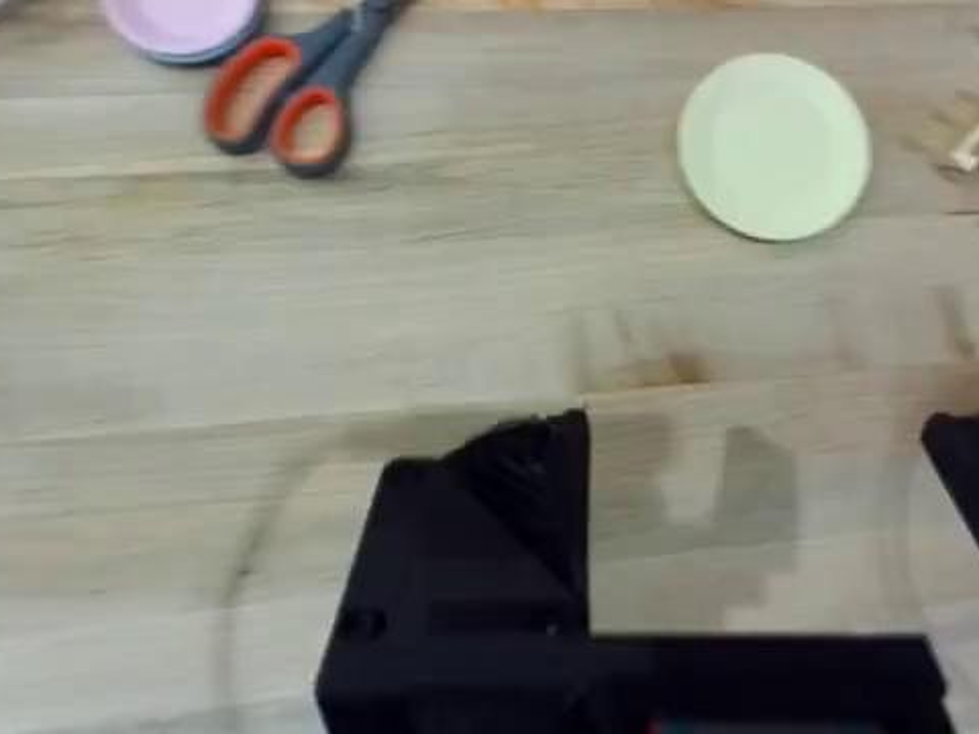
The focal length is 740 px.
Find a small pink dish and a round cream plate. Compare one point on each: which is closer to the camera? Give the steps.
Small pink dish: pixel (202, 31), depth ≈ 39.8 cm
Round cream plate: pixel (774, 143), depth ≈ 43.8 cm
Compare the depths: 39.8 < 43.8
Answer: small pink dish
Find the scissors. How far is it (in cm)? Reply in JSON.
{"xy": [325, 51], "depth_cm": 40.8}
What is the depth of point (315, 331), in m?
0.40
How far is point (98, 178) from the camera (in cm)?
39.4
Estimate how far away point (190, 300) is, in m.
0.39
